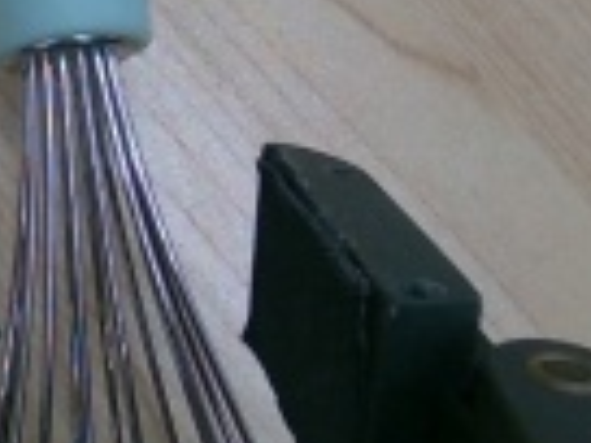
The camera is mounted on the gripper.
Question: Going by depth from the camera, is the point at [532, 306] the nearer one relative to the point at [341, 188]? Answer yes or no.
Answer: no

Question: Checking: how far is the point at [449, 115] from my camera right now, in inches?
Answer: approx. 6.3 inches

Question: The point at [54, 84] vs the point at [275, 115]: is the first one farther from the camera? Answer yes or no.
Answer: no

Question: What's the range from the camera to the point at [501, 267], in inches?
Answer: approx. 6.4 inches

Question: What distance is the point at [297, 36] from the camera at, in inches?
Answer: approx. 5.9 inches

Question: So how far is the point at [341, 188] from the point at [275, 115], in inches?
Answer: approx. 2.1 inches

